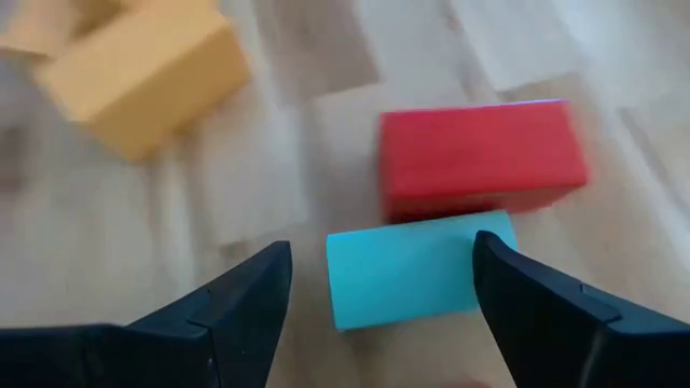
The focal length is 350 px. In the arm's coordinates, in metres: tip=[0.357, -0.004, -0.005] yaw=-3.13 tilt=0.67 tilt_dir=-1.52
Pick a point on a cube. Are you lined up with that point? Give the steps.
Cube: at (485, 157)
Spot straight below the gripper: (387, 254)
Gap right in the picture: about 0.025 m
Gap up in the picture: about 0.023 m
Picture right, in the arm's axes = (cos(yaw), sin(yaw)) = (cos(-3.13), sin(-3.13)) = (-1.000, -0.012)
Picture up, in the arm's axes = (-sin(yaw), cos(yaw)) = (0.012, -1.000)
Move = gap right * picture right + gap up * picture up = 0.025 * (-1.000, -0.012) + 0.023 * (0.012, -1.000) = (-0.025, -0.023) m
New position = tip + move = (0.357, -0.004) + (-0.025, -0.023) = (0.332, -0.027) m
Length of the move = sqrt((-0.025)^2 + (-0.023)^2) = 0.034 m
Lined up (within 0.02 m)? 0.034 >= 0.02, so no
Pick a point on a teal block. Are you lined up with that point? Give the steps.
Teal block: at (399, 264)
Spot straight below the gripper: (387, 254)
Gap right in the picture: about 0.003 m
Gap up in the picture: about -0.004 m
Picture right, in the arm's axes = (cos(yaw), sin(yaw)) = (cos(-3.13), sin(-3.13)) = (-1.000, -0.012)
Picture up, in the arm's axes = (-sin(yaw), cos(yaw)) = (0.012, -1.000)
Move = gap right * picture right + gap up * picture up = 0.003 * (-1.000, -0.012) + (-0.004) * (0.012, -1.000) = (-0.003, 0.004) m
New position = tip + move = (0.357, -0.004) + (-0.003, 0.004) = (0.354, 0.000) m
Length of the move = sqrt((-0.003)^2 + 0.004^2) = 0.005 m
Lined up (within 0.02 m)? 0.005 < 0.02, so yes
